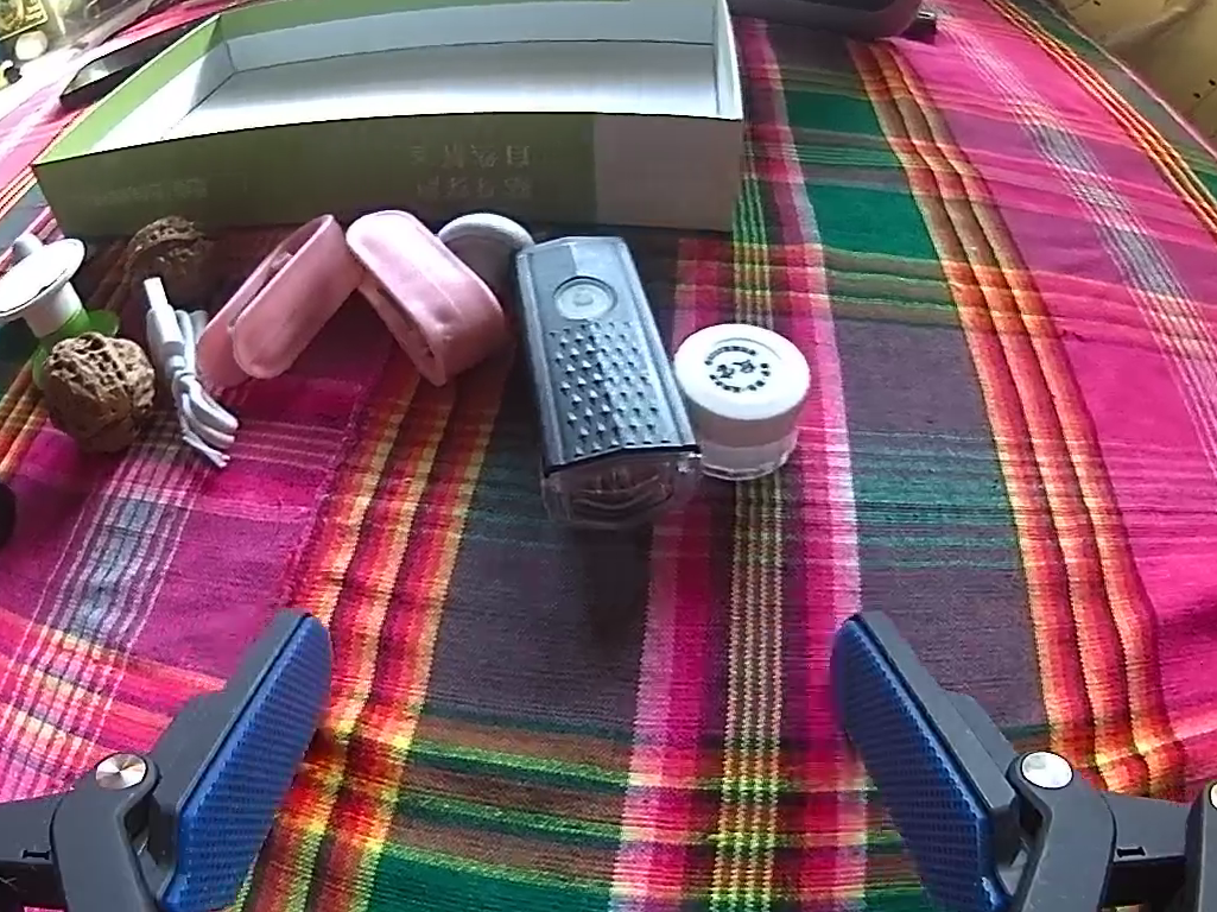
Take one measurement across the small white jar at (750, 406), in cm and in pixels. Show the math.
Actual span ≈ 3.1 cm
Endpoints: (730, 325), (768, 474)
Apparent span = √((768 - 730)² + (474 - 325)²) = 154 px
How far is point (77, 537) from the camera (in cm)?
14.1
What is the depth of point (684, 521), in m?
0.14
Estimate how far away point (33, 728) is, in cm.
11.0
